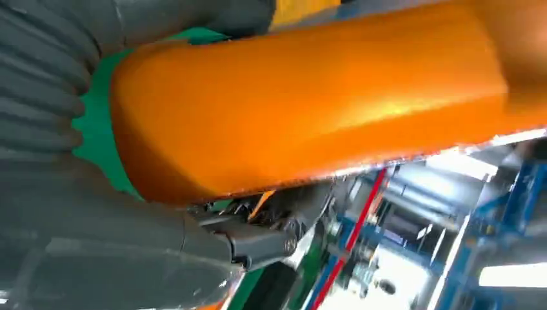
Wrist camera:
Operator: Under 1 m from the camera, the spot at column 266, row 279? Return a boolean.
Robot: True
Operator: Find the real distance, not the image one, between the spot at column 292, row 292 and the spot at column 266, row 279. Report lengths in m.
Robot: 0.093 m.
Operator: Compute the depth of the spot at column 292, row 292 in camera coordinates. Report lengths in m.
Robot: 0.845 m.
